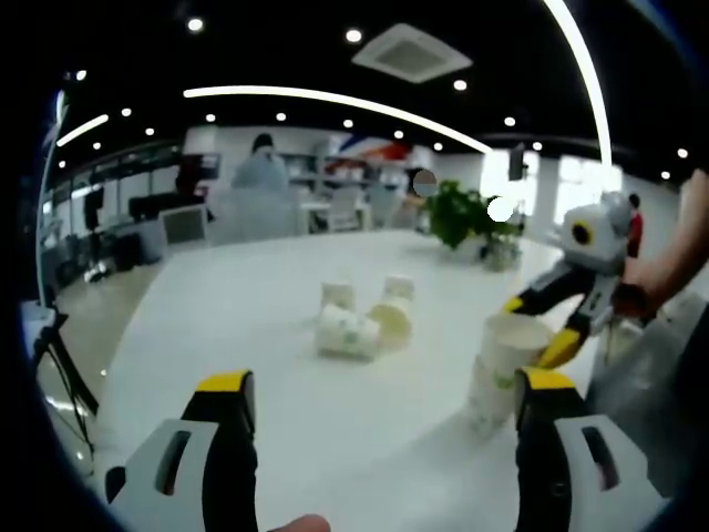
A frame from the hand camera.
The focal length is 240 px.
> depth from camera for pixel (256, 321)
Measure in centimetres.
~39.0 cm
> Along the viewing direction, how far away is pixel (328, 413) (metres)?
~0.230 m
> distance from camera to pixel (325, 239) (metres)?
~1.066 m
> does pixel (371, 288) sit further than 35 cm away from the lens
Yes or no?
yes
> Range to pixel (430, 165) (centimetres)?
~635.0 cm
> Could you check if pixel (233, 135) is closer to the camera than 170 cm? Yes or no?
no
